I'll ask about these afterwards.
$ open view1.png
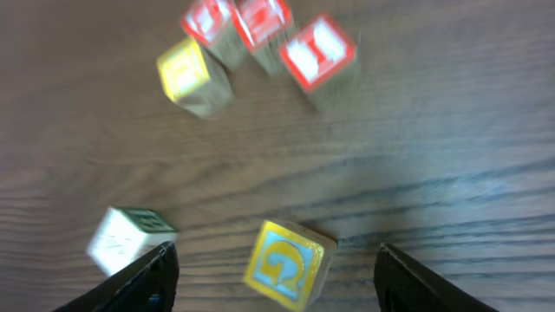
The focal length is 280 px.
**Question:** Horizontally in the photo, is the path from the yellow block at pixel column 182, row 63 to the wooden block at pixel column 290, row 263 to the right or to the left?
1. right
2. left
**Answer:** 1

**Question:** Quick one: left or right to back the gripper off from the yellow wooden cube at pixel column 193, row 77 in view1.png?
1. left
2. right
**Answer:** 2

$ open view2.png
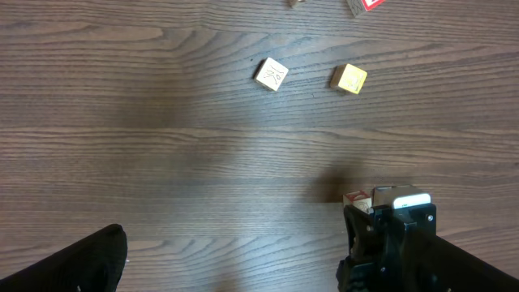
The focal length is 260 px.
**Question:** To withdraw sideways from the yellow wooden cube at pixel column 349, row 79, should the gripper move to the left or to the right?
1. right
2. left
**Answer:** 2

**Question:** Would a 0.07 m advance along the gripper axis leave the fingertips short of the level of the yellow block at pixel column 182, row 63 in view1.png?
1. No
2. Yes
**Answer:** 2

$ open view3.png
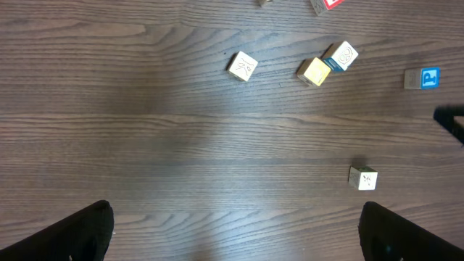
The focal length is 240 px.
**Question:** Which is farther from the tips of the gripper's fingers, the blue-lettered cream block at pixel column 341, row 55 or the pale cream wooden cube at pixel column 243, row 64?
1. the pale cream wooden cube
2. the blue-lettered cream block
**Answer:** 2

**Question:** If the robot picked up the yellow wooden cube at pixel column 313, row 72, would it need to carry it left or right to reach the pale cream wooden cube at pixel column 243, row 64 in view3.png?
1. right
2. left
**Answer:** 2

